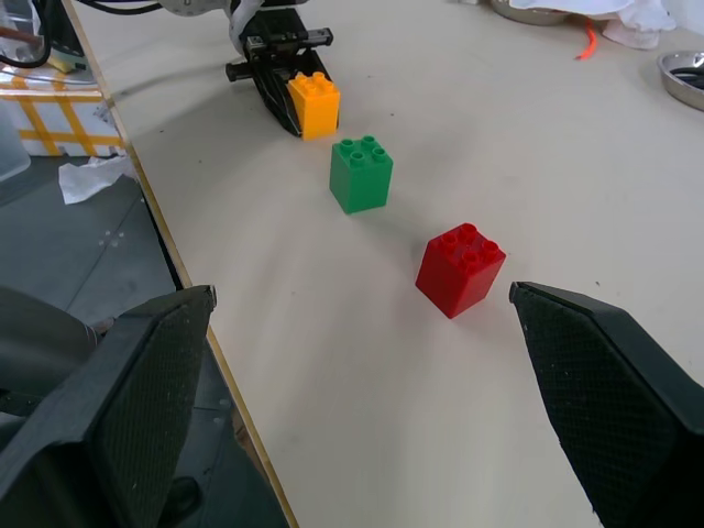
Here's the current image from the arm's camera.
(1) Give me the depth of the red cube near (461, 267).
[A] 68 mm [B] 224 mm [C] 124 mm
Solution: [B] 224 mm
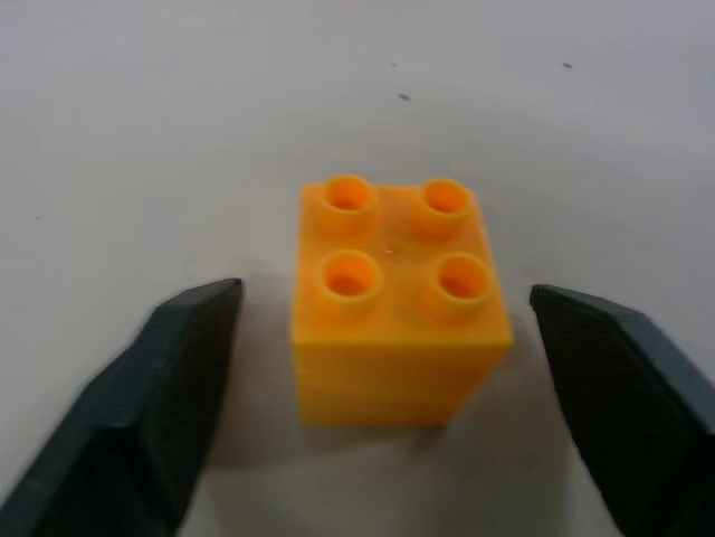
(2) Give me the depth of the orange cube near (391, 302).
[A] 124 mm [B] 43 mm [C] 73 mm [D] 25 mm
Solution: [C] 73 mm
